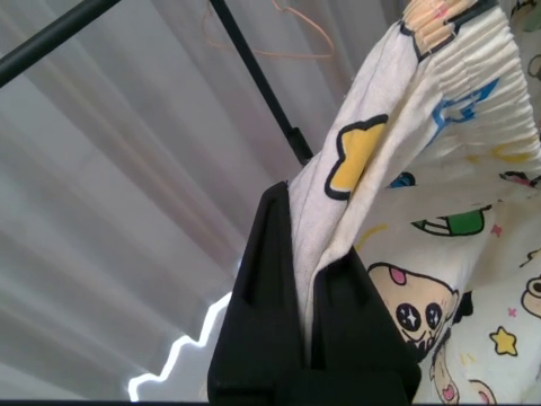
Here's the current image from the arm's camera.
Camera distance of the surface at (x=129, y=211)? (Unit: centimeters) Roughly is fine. 105 centimeters
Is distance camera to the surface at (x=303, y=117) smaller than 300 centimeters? Yes
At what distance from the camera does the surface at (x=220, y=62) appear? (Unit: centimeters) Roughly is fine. 106 centimeters
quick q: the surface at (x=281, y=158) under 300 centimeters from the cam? Yes
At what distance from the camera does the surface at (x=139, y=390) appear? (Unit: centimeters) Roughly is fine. 131 centimeters
